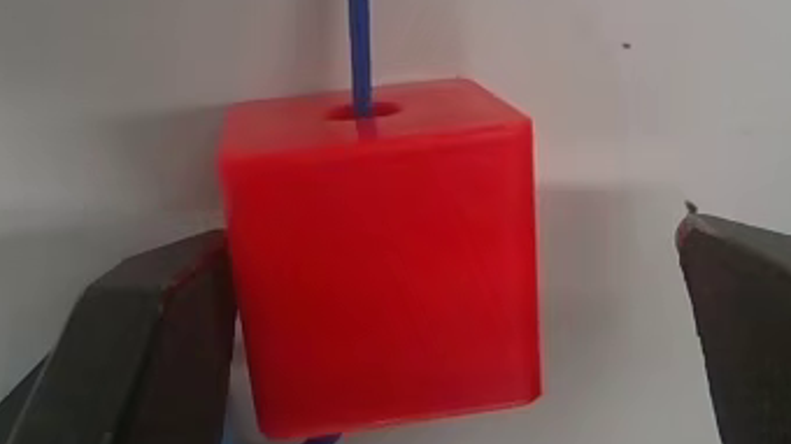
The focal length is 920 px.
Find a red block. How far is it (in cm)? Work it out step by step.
Location: (385, 231)
Edge pixels: (235, 274), (534, 240)
Apparent size = √((534 − 235)² + (274 − 240)²) = 301 px
Actual size ≈ 2.9 cm
Distance = focal length × actual size ÷ apparent size = 920 × 2.9 ÷ 301 = 8.9 cm
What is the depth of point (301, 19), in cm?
10.4
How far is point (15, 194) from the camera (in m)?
0.11
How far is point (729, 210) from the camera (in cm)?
11.5
